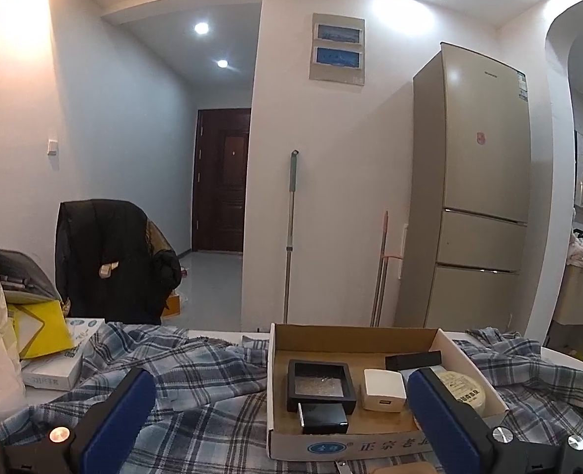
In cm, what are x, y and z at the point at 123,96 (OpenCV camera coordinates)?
(-145.0, -130.8, 218.5)

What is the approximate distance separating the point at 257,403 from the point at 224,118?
174.63 inches

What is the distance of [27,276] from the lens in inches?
14.66

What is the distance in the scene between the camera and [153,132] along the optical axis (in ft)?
9.501

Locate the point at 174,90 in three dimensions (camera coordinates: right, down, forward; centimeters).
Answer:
(-140.6, -187.8, 327.3)

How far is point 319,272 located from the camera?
1.728 meters

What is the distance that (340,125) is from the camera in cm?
163.7

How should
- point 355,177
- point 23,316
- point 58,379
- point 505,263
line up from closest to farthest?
point 58,379 < point 23,316 < point 505,263 < point 355,177

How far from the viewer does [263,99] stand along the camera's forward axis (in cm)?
162.9

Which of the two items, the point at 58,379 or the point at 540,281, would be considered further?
the point at 540,281

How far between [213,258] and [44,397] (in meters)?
3.916

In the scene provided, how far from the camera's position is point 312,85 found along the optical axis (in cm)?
161.2

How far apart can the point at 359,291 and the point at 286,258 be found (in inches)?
18.40

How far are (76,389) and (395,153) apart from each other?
5.775 feet

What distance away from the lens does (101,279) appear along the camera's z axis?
46.91 inches

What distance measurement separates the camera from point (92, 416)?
0.062 metres

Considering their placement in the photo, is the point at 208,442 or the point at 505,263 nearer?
the point at 208,442

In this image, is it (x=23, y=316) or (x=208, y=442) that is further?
(x=23, y=316)

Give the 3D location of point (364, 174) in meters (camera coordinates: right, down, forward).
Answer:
(0.410, -0.362, 1.663)

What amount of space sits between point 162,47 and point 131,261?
249.9 cm

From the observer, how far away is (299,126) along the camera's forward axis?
5.399 ft

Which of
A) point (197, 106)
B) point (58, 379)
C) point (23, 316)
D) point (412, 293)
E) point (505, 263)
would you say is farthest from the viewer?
point (197, 106)

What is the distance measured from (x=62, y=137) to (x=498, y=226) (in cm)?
255.8
